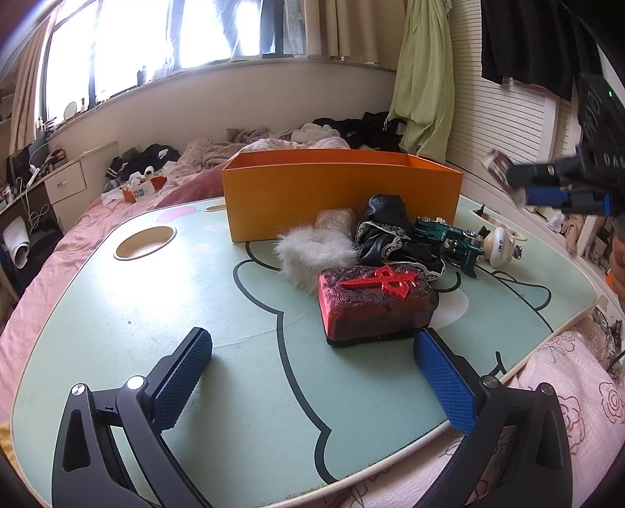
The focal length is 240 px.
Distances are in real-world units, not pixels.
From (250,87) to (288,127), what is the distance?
0.33 meters

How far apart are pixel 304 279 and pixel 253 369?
0.207 feet

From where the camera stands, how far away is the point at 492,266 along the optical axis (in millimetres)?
172

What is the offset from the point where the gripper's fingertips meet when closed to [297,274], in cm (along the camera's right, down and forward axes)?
(-0.9, -2.7, 1.8)

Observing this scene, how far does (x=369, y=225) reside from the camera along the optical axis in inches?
5.91

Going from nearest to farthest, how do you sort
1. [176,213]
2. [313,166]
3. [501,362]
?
[501,362] → [313,166] → [176,213]

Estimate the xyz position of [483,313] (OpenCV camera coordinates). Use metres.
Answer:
(0.113, 0.034, 0.128)

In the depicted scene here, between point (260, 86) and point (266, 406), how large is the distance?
1.40 metres

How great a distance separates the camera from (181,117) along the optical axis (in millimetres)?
1023

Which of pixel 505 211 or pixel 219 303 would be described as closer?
pixel 219 303

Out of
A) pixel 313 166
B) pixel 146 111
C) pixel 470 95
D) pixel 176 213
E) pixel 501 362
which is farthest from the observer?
pixel 146 111

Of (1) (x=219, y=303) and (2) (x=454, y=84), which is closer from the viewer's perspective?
(1) (x=219, y=303)

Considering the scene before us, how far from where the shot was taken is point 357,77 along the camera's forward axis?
3.487ft

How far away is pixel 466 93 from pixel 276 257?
1.14 m

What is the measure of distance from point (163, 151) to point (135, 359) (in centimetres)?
133.2

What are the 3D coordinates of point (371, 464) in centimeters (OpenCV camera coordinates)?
(2.2, 7.6, 6.4)

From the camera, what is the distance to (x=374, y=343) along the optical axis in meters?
0.12

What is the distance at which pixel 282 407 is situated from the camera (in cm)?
8.7

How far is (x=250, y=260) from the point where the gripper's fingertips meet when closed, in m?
0.08

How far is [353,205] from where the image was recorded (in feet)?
0.66

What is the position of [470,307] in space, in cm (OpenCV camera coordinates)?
(10.5, 3.0, 13.4)

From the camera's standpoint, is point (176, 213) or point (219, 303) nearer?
point (219, 303)

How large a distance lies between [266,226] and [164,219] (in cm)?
16.9

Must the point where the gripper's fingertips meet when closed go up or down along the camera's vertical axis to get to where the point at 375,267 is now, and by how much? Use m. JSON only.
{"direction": "up", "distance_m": 0.032}

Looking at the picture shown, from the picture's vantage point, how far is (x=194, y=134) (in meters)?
1.09

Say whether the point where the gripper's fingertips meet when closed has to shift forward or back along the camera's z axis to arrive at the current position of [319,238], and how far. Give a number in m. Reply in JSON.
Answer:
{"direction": "forward", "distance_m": 0.025}

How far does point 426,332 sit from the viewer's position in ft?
0.32
